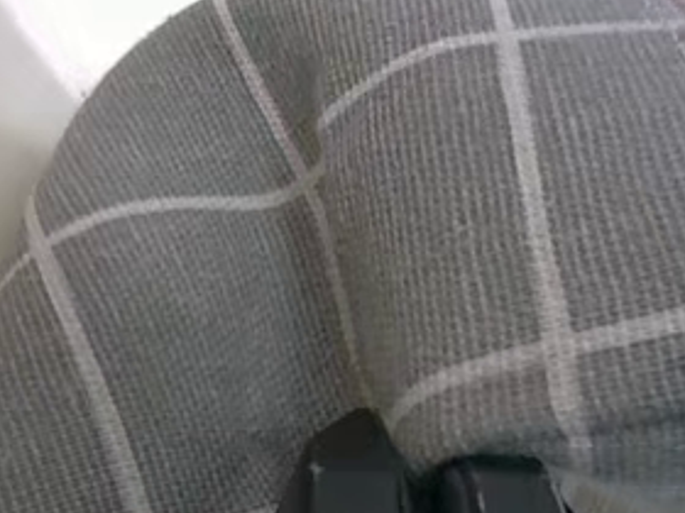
1. So is the grey plaid pouch at pixel x=399, y=299 further from the camera than 5.6 inches, would you say? (yes/no)
No.
2. For pixel x=588, y=350 and pixel x=152, y=50, which is farther from the camera?
Pixel x=152, y=50 sits farther back.
3. Pixel x=333, y=223: less than 2.3 inches from camera? (yes/no)
No.
